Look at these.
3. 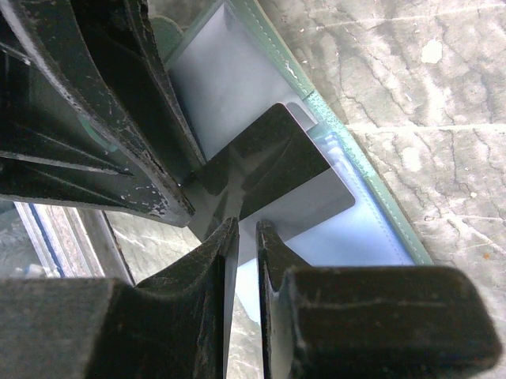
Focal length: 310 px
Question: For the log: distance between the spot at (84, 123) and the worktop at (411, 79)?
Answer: About 0.120 m apart.

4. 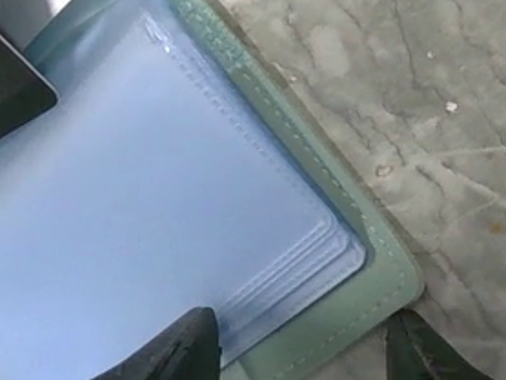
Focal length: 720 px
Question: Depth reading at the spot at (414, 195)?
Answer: Close to 0.140 m.

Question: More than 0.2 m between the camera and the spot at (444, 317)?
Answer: No.

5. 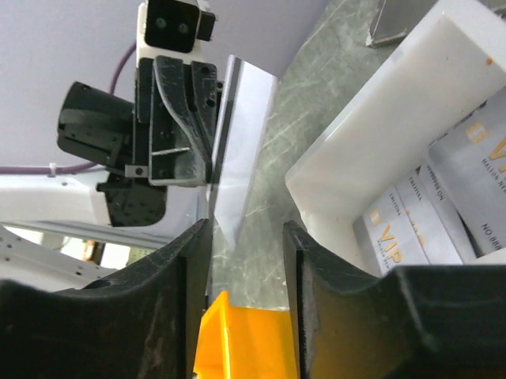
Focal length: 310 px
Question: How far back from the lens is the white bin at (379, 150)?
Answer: It's about 0.197 m away.

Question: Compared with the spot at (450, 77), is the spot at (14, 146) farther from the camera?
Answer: Yes.

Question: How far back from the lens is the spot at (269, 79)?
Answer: Roughly 0.119 m.

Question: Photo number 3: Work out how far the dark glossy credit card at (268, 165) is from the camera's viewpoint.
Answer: The camera is 0.146 m from the dark glossy credit card at (268, 165).

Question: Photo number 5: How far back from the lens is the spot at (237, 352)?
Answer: Maybe 0.245 m.

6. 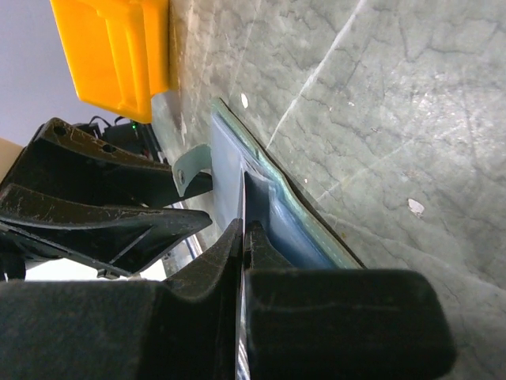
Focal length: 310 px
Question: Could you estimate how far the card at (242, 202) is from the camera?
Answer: The camera is 0.165 m from the card at (242, 202).

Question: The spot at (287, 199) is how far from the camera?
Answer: Around 0.131 m.

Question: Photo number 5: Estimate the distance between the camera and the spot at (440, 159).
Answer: About 0.183 m.

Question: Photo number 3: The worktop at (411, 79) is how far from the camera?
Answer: It's roughly 0.117 m from the lens.

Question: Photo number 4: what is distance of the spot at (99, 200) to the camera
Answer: 0.152 m from the camera.

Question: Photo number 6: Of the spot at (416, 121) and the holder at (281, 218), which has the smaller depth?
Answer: That would be the spot at (416, 121).

